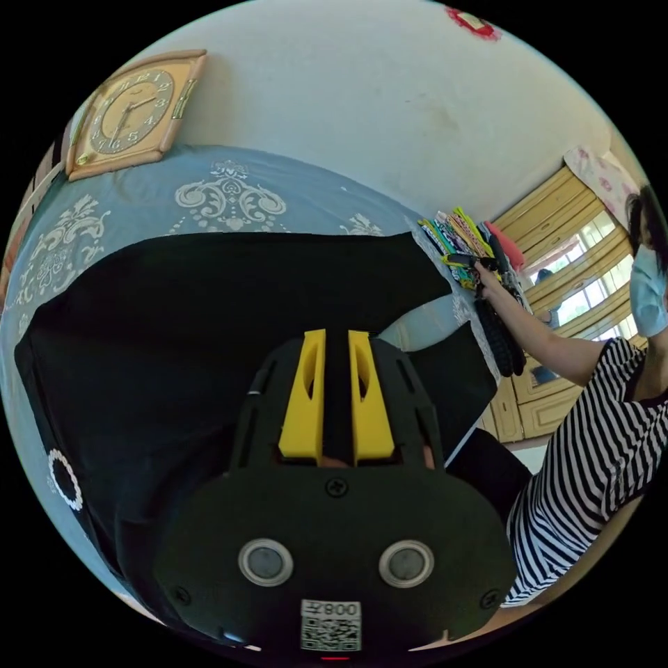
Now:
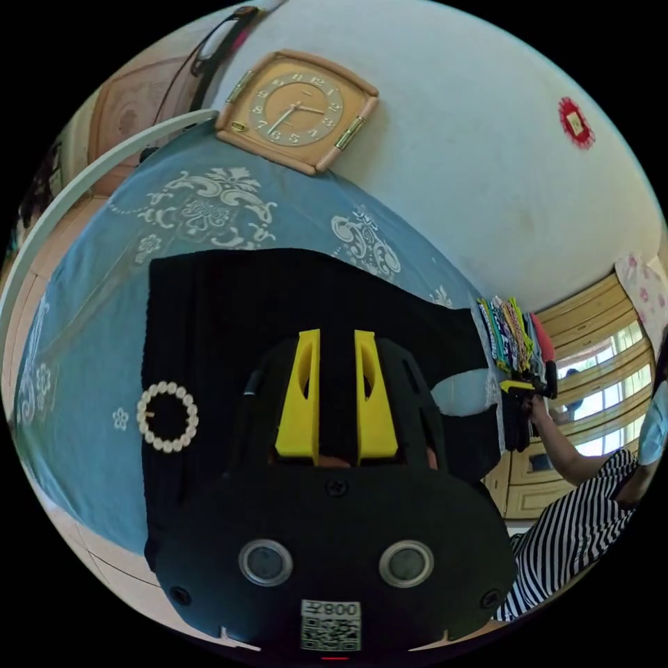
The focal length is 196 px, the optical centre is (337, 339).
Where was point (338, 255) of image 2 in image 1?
[181, 226]
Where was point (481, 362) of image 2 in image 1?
[443, 288]
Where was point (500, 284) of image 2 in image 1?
[440, 198]
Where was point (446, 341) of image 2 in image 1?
[378, 274]
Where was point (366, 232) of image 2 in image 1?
[228, 186]
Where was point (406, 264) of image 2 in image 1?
[297, 202]
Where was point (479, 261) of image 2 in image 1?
[405, 179]
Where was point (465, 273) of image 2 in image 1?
[394, 196]
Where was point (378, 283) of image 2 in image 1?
[240, 235]
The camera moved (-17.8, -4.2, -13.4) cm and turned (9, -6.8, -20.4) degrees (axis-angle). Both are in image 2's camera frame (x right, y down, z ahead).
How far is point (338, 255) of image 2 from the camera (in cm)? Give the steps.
Same point in image 1: (181, 226)
Lens distortion: too large to triangulate
Depth ≈ 45.5 cm
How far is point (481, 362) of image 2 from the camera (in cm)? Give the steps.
Same point in image 1: (443, 288)
Lens distortion: too large to triangulate
Depth ≈ 79.7 cm
